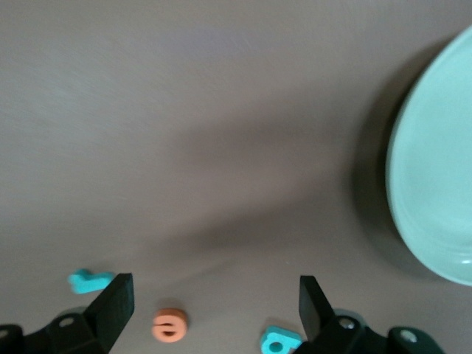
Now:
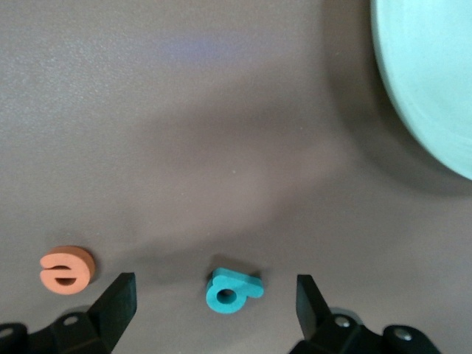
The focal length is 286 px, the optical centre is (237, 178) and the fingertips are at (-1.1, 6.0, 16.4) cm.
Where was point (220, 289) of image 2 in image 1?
[272, 341]
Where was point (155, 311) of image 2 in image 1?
out of view
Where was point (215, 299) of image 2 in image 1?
[268, 348]
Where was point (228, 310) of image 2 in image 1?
out of view
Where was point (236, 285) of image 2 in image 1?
[283, 339]
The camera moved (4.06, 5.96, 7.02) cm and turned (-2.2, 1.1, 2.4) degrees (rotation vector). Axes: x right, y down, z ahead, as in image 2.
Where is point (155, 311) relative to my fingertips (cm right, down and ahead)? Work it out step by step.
In image 1: out of view, so can't triangulate
Depth by eye: about 17.1 cm
Right of the camera = (x - centre x) * depth / focal length = (155 - 237) * 17.1 / 286 = -4.9 cm
Down from the camera = (y - centre y) * depth / focal length = (311 - 178) * 17.1 / 286 = 8.0 cm
Offset = (right, down, depth) - fingertips = (-4.9, 8.0, 17.1) - (-1.1, 6.0, 16.4) = (-3.8, 2.0, 0.7) cm
Between the fingers? no
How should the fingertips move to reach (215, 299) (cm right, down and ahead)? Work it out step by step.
In image 1: (268, 348)
Lens distortion: small
With the camera's turn undone = (268, 348) rotated by (2.2, -1.1, -2.4) degrees = (269, 332)
Disparity in x = 269 - 215 = 54 px
Pixels from centre = 269 - 237 = 32 px
Depth = (focal length * move right - pixels from centre * move ahead) / disparity = (286 * 4.06 - 32 * 7.02) / 54 = (1161.16 - 224.64) / 54 = 936.52 / 54 = 17.3 cm
Right of the camera = (x - centre x) * depth / focal length = (215 - 237) * 17.3 / 286 = -1.3 cm
Down from the camera = (y - centre y) * depth / focal length = (299 - 178) * 17.3 / 286 = 7.3 cm
Offset = (right, down, depth) - fingertips = (-1.3, 7.3, 17.3) - (-1.1, 6.0, 16.4) = (-0.2, 1.3, 0.9) cm
Between the fingers? maybe
